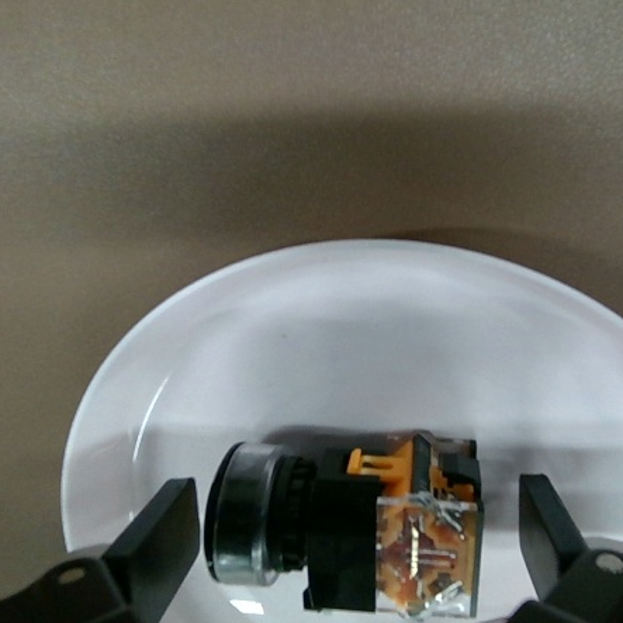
In this image, how far are the gripper's fingertips from the orange switch at column 364, row 530?
~3 cm
